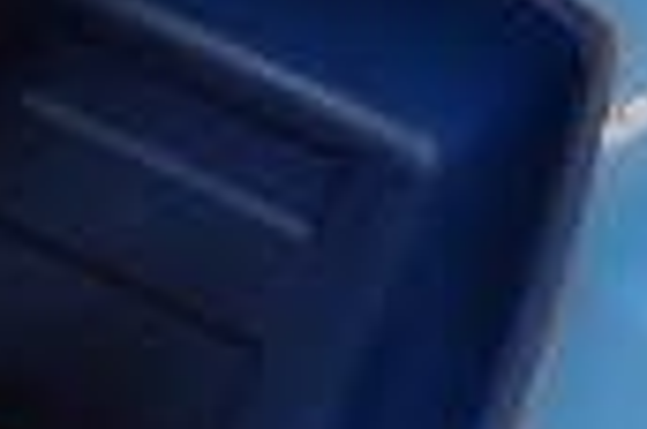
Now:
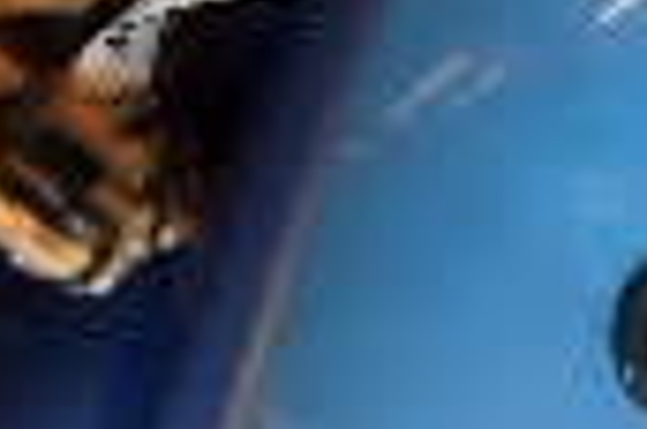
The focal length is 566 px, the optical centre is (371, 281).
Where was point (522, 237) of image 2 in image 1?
[622, 395]
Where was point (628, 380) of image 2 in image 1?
out of view
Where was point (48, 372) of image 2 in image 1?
out of view
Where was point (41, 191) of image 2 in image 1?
moved
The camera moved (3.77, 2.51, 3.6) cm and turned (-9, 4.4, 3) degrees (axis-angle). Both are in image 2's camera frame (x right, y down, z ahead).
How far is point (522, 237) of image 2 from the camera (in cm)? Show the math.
In image 1: (622, 395)
Lens distortion: too large to triangulate
Estimated depth ≈ 22.8 cm
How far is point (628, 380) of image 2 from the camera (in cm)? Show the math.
In image 1: out of view, so can't triangulate
Estimated depth ≈ 23.8 cm
